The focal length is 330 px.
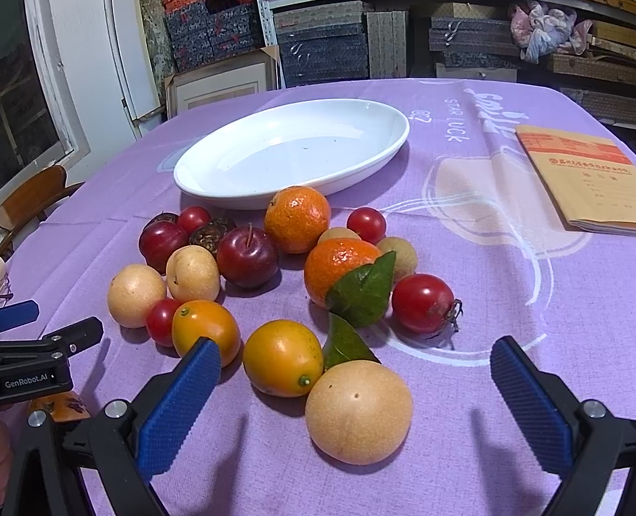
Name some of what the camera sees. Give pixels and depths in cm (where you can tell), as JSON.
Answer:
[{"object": "tan booklet", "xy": [594, 181], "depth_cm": 22.8}, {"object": "pale round pear", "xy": [358, 412], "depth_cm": 11.4}, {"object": "white dish", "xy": [232, 189]}, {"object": "bench", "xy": [600, 324], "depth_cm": 13.6}]

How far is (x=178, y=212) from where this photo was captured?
0.328 metres

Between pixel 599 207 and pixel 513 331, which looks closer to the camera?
pixel 513 331

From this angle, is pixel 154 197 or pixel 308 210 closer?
pixel 308 210

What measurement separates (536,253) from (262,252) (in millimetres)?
182

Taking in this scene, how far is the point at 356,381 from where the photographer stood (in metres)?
0.123

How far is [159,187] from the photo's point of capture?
1.294 ft

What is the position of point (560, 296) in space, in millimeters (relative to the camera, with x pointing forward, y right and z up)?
(159, 147, -25)

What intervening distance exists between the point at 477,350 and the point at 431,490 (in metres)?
0.077

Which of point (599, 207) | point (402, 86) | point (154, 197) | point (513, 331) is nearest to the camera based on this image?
point (513, 331)

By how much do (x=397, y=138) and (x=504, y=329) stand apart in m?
0.215

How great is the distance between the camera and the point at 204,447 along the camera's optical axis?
139mm

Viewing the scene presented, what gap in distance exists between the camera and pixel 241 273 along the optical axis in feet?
0.651

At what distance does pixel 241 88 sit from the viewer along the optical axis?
52.04 inches

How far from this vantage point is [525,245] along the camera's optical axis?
0.194m

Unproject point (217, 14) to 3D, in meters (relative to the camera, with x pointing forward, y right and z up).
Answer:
(1.235, -0.538, 1.189)

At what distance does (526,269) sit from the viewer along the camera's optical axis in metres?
0.179

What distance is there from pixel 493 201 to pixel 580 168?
140 millimetres
